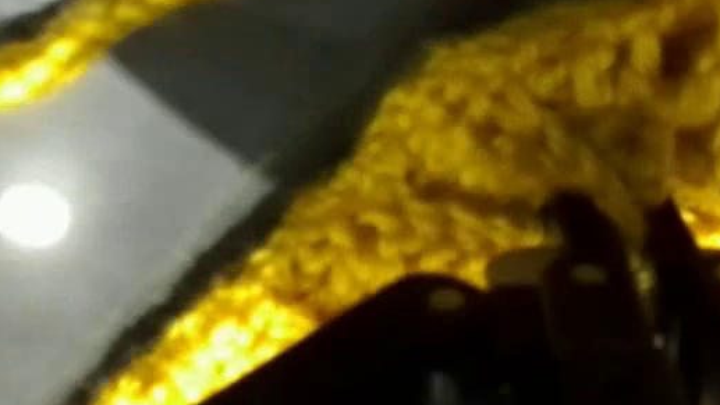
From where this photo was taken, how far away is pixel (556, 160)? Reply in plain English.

I'd say 14.6 centimetres.

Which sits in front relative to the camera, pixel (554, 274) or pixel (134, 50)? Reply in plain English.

Pixel (554, 274), I think.

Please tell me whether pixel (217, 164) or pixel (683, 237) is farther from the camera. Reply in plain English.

Pixel (217, 164) is farther.

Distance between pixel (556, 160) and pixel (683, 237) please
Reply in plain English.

Straight line: 2.1 centimetres.

